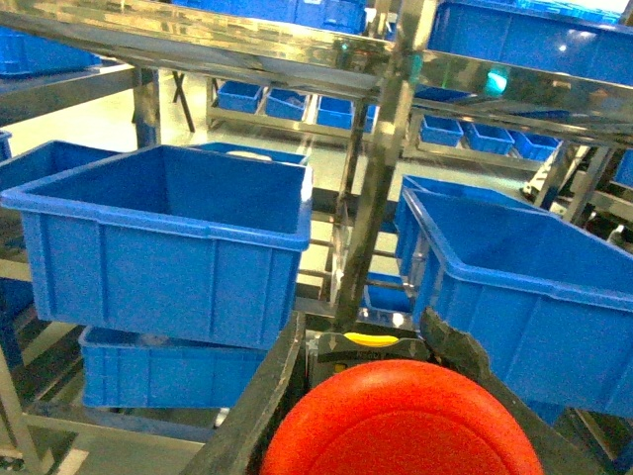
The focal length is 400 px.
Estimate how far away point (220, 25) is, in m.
0.480
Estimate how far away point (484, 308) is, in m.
0.488
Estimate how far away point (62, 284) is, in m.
0.488
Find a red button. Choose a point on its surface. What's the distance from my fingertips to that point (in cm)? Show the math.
Where the fingertips would meet: at (359, 337), depth ≈ 10.0 cm
Red button: at (401, 421), depth ≈ 6.0 cm
Ahead = object depth − fingertip depth = 6.0 − 10.0 = -4.0 cm
Right of the fingertips ≈ 0.3 cm
Down from the fingertips ≈ 0.4 cm
Straight-line distance = √(ahead² + right² + down²) = √((-4.0)² + 0.3² + 0.4²) = 4.0 cm
